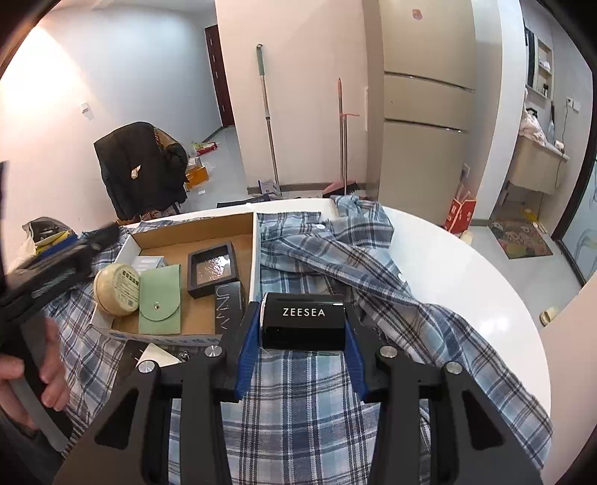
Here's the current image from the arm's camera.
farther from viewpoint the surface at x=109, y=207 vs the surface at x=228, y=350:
surface at x=109, y=207
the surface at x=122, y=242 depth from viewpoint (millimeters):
365
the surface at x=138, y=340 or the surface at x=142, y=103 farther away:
surface at x=142, y=103
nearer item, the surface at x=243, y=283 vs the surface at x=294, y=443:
surface at x=294, y=443
